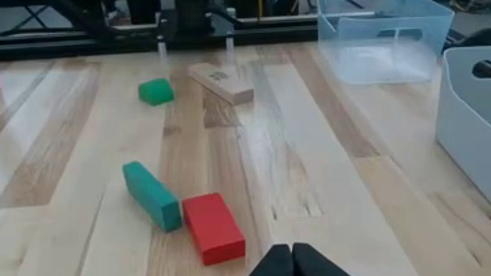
The gripper needs to line up with the green block at column 156, row 199; what side-to-side move does that take? left: 8.0 centimeters
Distance, please: fingertips to the red block at column 208, row 219. about 20.0 centimeters
With 9 centimeters more along my pointing direction, would I still be short of the green block at column 156, row 199? Write 1 for yes and 0 for no. 1
